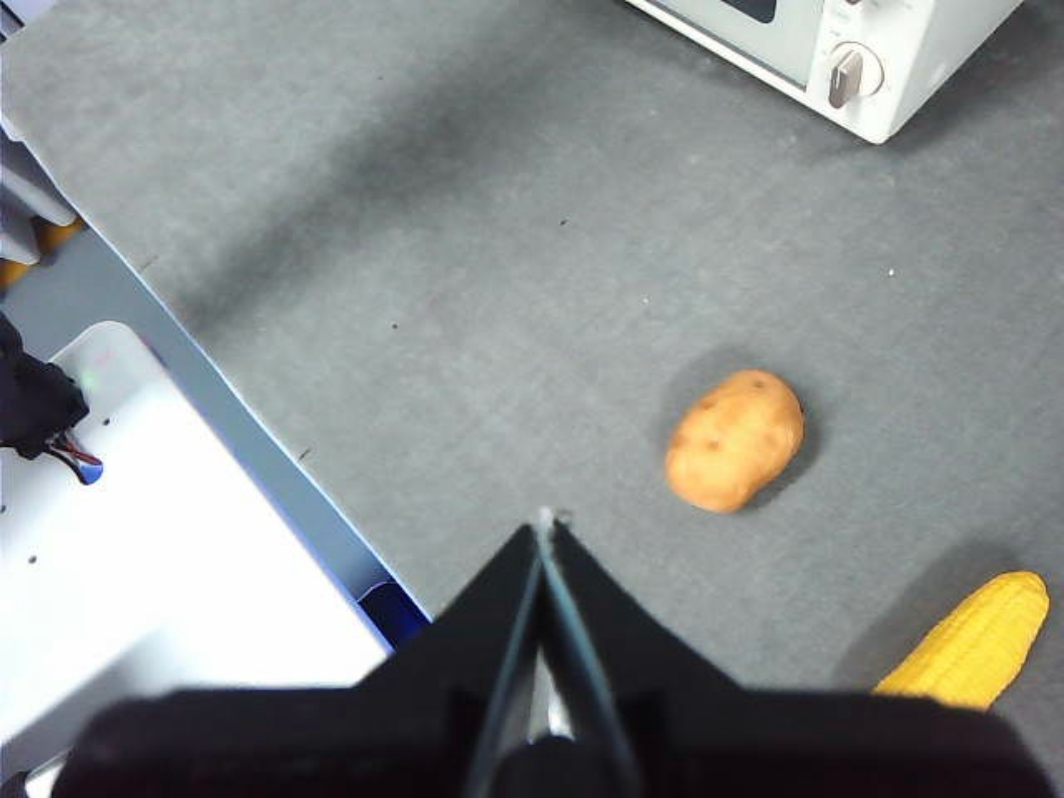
Operator: Measuring sideways from the orange-brown potato, which edge of the frame, left or right, could a ruler reach in the shortest distance?
Robot: right
Operator: Suppose a gust pushed the orange-brown potato leftward in the camera's view. Would that bring it nearer to the yellow corn cob side to side?
Robot: no
Operator: If a person described the white platform as being to the left of the yellow corn cob here, did they get it right?
Robot: yes
